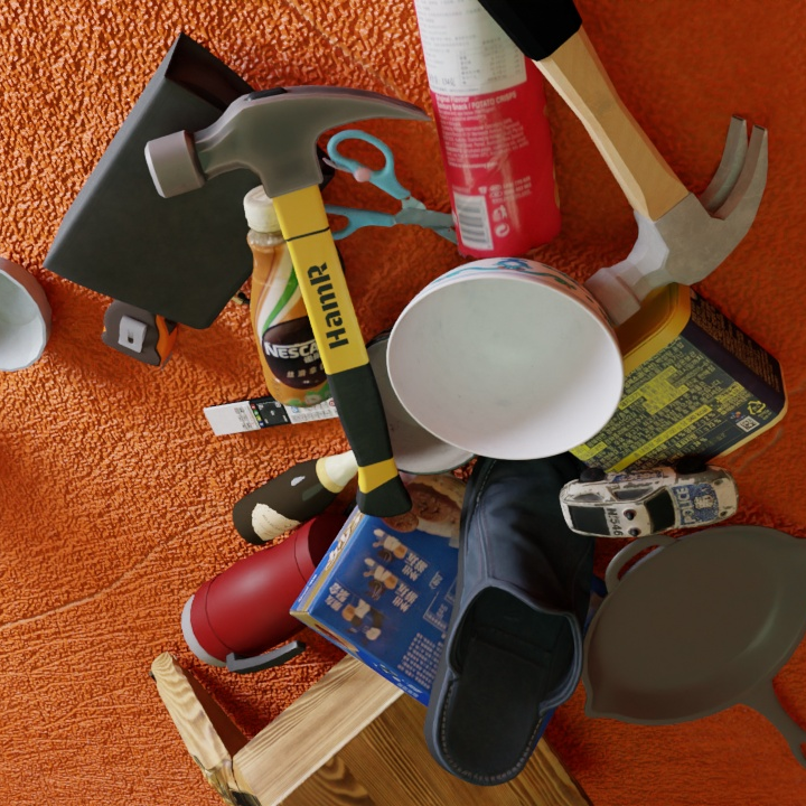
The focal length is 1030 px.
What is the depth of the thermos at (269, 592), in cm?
91.8
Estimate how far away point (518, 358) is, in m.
0.621
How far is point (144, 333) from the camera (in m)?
0.810
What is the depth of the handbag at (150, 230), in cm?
73.8
